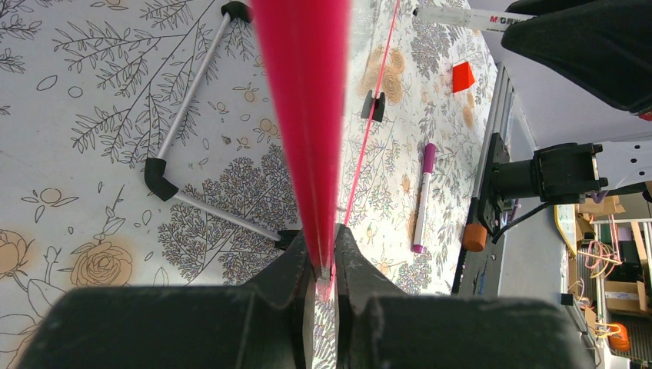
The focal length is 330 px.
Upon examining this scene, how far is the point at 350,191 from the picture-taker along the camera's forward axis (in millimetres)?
312

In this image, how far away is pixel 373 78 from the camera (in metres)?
0.363

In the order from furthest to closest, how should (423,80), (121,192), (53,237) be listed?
1. (423,80)
2. (121,192)
3. (53,237)

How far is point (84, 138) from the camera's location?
0.171m

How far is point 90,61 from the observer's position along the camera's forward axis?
0.177m

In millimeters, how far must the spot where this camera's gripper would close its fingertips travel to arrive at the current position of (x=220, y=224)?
97

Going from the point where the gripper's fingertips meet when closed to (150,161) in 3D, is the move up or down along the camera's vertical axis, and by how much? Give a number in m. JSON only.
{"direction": "up", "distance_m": 0.034}

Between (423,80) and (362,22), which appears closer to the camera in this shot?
(362,22)

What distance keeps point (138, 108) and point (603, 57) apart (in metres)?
0.253

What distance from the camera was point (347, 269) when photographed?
91mm

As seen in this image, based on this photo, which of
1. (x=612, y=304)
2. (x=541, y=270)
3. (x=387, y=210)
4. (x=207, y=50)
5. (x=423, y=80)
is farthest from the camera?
(x=612, y=304)

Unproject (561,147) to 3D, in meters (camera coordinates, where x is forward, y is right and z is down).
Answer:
(0.480, 0.343, -0.059)

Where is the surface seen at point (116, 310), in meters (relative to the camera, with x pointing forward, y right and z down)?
(0.034, -0.022, 0.013)

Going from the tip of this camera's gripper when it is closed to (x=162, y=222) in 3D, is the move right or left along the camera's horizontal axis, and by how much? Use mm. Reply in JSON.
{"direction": "left", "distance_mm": 95}

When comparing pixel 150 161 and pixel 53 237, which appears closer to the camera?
pixel 53 237

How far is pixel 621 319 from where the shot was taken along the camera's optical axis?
298.0 cm

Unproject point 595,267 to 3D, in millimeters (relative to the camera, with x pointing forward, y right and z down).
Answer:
(3138, 2570, 760)

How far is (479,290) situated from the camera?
480mm

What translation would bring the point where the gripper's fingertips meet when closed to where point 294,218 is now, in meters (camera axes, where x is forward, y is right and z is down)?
(0.113, -0.024, 0.006)

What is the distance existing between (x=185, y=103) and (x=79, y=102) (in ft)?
0.185

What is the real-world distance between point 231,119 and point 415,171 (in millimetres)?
245

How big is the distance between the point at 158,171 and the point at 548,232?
34.63 inches

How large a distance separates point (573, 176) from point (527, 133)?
0.371 meters

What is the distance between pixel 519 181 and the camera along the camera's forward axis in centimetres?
52.5

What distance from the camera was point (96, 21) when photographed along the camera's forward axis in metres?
0.181

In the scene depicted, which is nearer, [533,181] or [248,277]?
[248,277]
